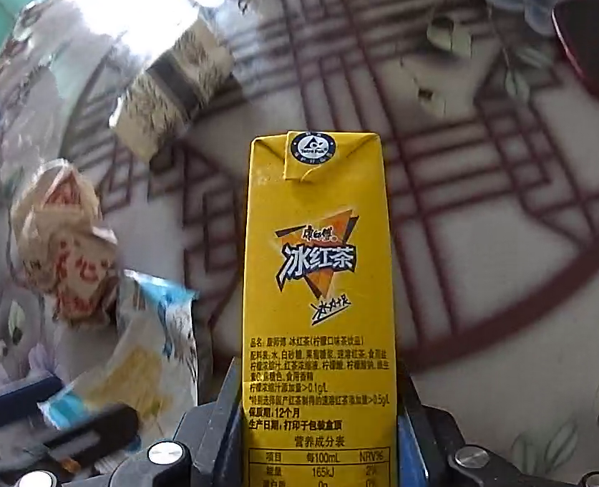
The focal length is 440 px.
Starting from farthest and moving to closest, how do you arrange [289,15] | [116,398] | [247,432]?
[289,15] > [116,398] > [247,432]

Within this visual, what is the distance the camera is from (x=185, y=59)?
238 mm

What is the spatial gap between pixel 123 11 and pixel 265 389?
44.8 centimetres

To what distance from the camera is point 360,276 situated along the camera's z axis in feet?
0.343

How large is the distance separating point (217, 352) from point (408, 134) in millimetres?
145

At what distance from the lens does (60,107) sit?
13.80 inches

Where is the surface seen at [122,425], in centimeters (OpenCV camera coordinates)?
(-6.9, 6.9, 15.0)

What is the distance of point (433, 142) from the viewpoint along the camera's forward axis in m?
0.214

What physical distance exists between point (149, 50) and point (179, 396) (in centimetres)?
28.6

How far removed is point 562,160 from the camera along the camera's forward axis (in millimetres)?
188

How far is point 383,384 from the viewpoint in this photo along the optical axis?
0.312 feet

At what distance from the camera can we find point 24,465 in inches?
4.31

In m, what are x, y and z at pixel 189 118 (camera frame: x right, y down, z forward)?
(-0.068, -0.077, 0.259)

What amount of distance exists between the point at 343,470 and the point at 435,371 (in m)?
0.092

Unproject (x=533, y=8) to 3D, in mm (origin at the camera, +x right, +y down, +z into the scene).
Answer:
(155, -159, 235)

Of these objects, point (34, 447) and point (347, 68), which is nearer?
point (34, 447)

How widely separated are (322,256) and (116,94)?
0.964ft

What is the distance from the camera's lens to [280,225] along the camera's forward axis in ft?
0.361

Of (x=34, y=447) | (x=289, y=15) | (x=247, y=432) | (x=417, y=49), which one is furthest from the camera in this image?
(x=289, y=15)

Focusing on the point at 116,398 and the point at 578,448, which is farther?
the point at 116,398

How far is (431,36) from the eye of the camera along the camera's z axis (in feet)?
0.812

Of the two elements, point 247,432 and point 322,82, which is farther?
point 322,82

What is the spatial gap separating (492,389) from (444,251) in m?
0.064
